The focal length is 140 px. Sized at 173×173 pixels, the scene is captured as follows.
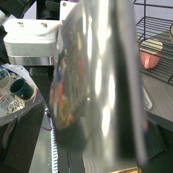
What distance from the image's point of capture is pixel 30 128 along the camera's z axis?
112 millimetres

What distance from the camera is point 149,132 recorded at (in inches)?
3.50

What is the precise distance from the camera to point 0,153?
0.07 metres

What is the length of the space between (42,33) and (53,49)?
1.5 centimetres

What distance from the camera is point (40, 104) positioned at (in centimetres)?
13.6

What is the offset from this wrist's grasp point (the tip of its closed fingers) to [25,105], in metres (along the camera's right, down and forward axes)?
(-0.312, 0.082, 0.579)

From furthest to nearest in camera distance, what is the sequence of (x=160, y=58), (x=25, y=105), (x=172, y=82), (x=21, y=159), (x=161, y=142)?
(x=25, y=105) → (x=160, y=58) → (x=172, y=82) → (x=21, y=159) → (x=161, y=142)

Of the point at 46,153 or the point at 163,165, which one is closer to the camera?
the point at 163,165

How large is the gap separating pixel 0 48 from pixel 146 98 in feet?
1.74

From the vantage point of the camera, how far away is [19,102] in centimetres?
73.4

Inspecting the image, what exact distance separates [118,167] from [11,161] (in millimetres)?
471

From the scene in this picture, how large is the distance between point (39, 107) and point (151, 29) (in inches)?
31.62

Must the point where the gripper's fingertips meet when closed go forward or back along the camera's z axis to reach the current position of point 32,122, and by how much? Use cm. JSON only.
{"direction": "back", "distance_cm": 3.5}

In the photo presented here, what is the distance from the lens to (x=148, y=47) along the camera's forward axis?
0.55 m

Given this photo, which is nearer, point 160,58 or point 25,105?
point 160,58

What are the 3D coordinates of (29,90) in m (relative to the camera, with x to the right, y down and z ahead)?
(-0.304, 0.020, 0.746)

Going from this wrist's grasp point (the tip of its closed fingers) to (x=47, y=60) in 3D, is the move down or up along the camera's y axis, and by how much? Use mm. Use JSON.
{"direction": "up", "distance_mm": 41}

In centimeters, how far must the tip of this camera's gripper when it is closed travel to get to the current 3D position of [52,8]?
13.9

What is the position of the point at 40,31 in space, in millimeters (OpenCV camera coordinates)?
(-37, -44, 114)

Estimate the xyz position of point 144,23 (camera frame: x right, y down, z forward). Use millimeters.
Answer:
(288, -310, 695)

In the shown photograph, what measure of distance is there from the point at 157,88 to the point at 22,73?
51.2 cm

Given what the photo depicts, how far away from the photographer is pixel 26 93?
731mm

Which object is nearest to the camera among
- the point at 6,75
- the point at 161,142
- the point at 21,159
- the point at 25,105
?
the point at 161,142

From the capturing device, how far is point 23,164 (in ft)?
0.33

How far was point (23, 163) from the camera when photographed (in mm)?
101

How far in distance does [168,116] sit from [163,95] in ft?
0.28

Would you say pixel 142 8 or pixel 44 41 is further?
pixel 142 8
